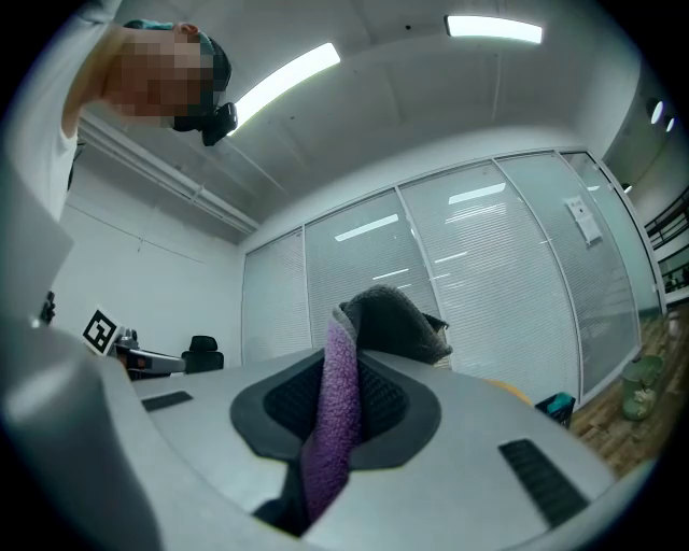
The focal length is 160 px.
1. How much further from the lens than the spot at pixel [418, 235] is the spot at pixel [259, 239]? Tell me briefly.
Just about 2.7 feet.
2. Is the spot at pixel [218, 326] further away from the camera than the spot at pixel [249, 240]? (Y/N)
N
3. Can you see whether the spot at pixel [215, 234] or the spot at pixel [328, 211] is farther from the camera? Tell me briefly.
The farther one is the spot at pixel [215, 234].
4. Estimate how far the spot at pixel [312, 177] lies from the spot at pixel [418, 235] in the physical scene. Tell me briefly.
Best guess: 5.2 feet.
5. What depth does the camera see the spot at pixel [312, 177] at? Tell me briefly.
About 6.4 feet from the camera.
